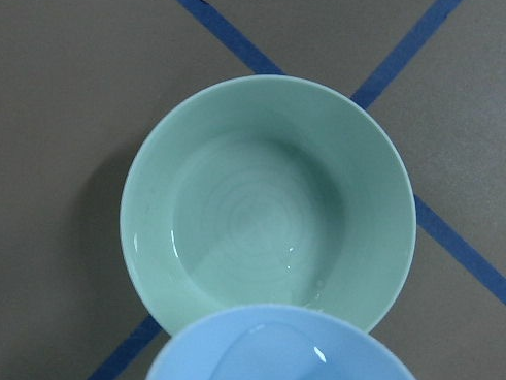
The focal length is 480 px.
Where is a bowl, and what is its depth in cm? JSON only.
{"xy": [268, 193], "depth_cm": 23.2}
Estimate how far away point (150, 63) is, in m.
0.236
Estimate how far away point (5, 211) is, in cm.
23.5
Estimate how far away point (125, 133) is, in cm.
23.6
